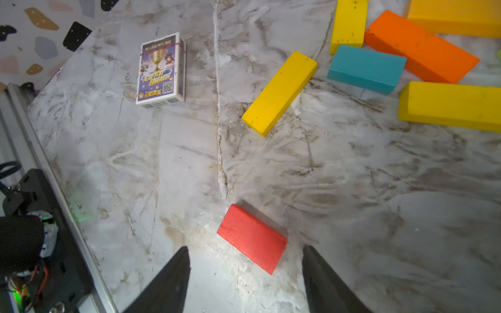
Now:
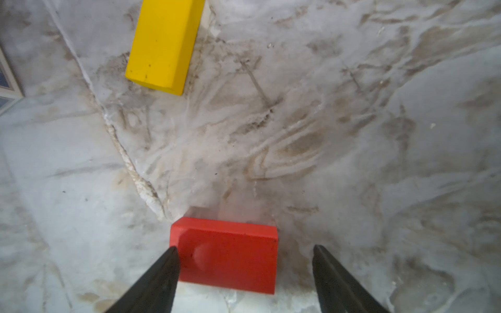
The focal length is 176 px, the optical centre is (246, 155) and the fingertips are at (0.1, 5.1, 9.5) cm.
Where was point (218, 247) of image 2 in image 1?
[249, 231]
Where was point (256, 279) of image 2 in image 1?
[264, 260]
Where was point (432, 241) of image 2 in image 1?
[390, 307]
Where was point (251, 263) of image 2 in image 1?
[266, 248]
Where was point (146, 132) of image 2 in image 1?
[236, 148]
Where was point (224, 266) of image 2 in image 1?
[248, 242]
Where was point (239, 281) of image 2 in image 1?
[253, 256]
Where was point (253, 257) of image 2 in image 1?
[269, 245]
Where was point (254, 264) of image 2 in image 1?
[267, 250]
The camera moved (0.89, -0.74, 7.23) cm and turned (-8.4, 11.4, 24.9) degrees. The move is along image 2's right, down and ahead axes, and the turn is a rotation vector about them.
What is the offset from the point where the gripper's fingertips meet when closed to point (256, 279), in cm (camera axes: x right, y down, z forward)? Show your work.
Match in image 1: (264, 260)
Lens distortion: small
Corrected for the turn = (264, 260) rotated by (8.4, -11.4, -24.9) degrees = (264, 218)
Disparity in y = 218 - 279 = -61 px
Pixels from centre = 218 - 155 = 63 px
Depth = (focal length × move down - pixels from centre × move ahead) / disparity = (176 × (-0.74) - 63 × 7.23) / (-61) = (-130.24 - 455.49) / (-61) = -585.73 / (-61) = 9.6 cm
Right of the camera ≈ 0.5 cm
Down from the camera ≈ 6.3 cm
From the fingertips = (right, down, depth) - fingertips = (0.5, 6.3, 9.6) - (0.1, 5.1, 9.5) = (0.4, 1.2, 0.1) cm
Between the fingers? maybe
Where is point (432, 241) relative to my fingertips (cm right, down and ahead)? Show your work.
Match in image 1: (390, 307)
Lens distortion: small
Corrected for the turn = (390, 307) rotated by (8.4, -11.4, -24.9) degrees = (365, 200)
Disparity in x = 365 - 432 = -67 px
Pixels from centre = 365 - 246 = 119 px
Depth = (focal length × move right - pixels from centre × move ahead) / disparity = (176 × 0.89 - 119 × 7.23) / (-67) = (156.64 - 860.37) / (-67) = -703.73 / (-67) = 10.5 cm
Right of the camera ≈ 11.1 cm
Down from the camera ≈ 4.8 cm
From the fingertips = (right, down, depth) - fingertips = (11.1, 4.8, 10.5) - (0.1, 5.1, 9.5) = (11.0, -0.3, 1.0) cm
Between the fingers? no
